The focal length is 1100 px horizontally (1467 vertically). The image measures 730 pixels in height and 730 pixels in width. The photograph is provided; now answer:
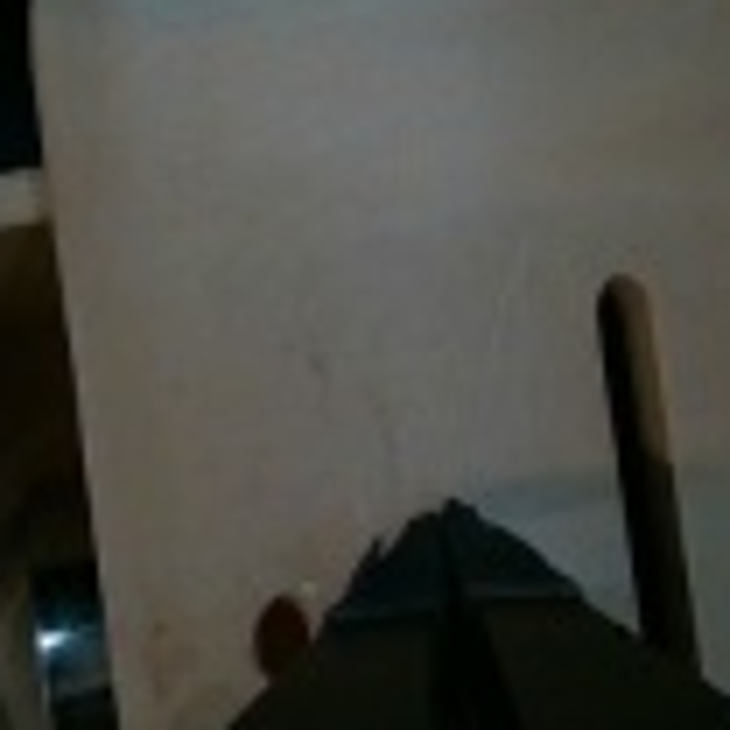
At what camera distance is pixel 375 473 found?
0.132m

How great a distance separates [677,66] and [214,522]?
7.3 centimetres

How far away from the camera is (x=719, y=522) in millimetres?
140

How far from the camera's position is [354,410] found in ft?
0.431

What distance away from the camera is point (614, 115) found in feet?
0.459

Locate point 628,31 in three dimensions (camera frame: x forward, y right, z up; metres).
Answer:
(0.141, 0.033, 0.031)

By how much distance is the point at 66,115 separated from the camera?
0.416ft

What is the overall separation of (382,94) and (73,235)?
38mm

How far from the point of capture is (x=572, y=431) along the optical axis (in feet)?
0.448

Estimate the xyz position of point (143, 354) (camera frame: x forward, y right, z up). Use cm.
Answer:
(12.7, -2.5, 0.1)

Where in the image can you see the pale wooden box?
(607, 340)

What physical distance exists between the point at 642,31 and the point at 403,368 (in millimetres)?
45

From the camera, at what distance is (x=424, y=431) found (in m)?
0.133

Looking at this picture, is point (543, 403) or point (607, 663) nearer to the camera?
point (607, 663)

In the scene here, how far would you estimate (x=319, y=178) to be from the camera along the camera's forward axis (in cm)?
13.2

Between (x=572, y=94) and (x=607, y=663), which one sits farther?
(x=572, y=94)
